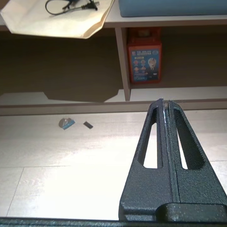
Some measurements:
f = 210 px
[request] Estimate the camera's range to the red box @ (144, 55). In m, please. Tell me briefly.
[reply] Somewhere near 0.827 m.
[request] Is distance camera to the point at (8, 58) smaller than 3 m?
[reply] Yep.
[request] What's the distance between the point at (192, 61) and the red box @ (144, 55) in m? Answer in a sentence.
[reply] That's roughly 0.306 m.
